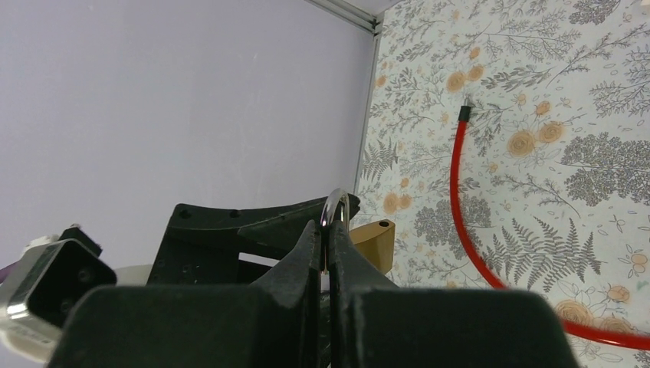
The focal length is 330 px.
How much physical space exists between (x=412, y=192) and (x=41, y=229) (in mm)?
668

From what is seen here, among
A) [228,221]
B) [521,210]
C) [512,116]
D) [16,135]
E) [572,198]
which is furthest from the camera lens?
[16,135]

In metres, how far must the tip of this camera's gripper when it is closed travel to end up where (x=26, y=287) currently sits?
0.143

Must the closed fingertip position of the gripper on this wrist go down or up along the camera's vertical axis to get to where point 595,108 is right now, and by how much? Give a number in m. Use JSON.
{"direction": "up", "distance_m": 0.117}

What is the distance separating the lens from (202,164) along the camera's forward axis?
2.296ft

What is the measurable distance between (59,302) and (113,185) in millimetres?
533

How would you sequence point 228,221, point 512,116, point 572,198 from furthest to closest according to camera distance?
point 512,116, point 572,198, point 228,221

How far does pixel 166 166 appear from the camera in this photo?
2.178ft

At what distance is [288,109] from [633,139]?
0.625 m

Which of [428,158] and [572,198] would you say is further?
[428,158]

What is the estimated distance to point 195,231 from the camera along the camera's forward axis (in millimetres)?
205

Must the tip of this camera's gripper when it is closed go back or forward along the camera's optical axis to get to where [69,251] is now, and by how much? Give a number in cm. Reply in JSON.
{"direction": "forward", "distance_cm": 2.4}

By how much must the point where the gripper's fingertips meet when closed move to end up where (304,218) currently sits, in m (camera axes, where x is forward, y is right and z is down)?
(0.049, -0.013, 0.000)

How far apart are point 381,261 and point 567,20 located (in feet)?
1.612

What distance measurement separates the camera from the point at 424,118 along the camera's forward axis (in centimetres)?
65.3

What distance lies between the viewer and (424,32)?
27.25 inches

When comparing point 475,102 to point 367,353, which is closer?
point 367,353

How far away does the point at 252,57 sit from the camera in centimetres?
74.3

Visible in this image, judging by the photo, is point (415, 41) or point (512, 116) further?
point (415, 41)

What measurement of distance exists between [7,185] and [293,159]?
0.522 m

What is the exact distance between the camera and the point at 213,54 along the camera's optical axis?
70.0 cm

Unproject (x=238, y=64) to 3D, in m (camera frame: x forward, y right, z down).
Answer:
(0.727, -0.198, -0.272)

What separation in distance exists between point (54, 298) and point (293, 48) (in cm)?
74.4

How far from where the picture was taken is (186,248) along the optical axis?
0.209 metres

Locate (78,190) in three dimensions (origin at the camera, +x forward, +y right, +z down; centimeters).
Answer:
(59.1, -44.9, 0.5)

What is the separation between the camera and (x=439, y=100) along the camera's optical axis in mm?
627

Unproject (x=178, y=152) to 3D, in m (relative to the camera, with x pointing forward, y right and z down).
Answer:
(0.675, -0.305, -0.073)
